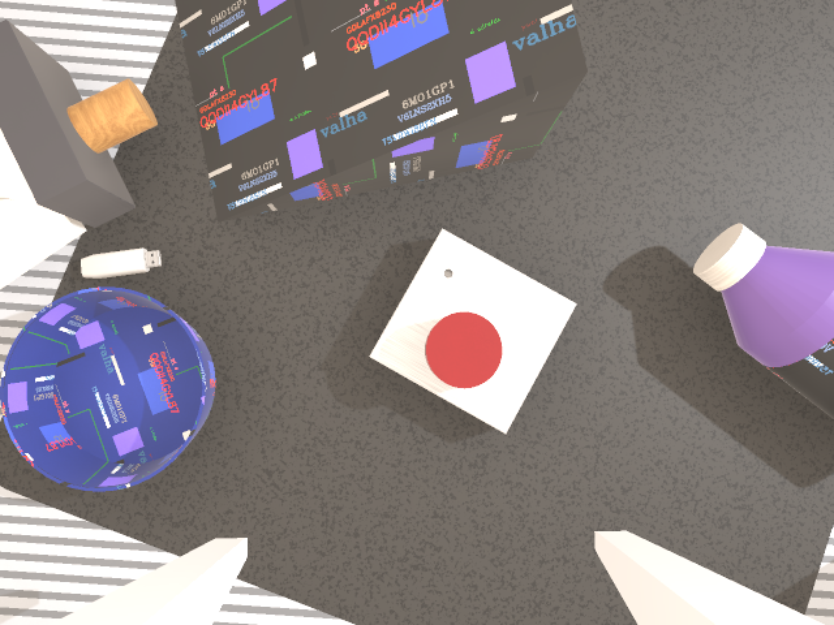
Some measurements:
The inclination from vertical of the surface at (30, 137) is 90°.
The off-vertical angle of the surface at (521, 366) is 90°.
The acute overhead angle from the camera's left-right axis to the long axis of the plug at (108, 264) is 8°.
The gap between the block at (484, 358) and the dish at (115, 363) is 74 millimetres.
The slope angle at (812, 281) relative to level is 32°.
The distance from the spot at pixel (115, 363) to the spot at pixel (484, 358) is 183 millimetres.
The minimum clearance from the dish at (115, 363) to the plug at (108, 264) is 15 millimetres.
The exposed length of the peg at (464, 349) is 19 millimetres.
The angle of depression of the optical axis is 86°.
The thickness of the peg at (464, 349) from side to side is 34 millimetres.
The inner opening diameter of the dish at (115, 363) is 88 millimetres.
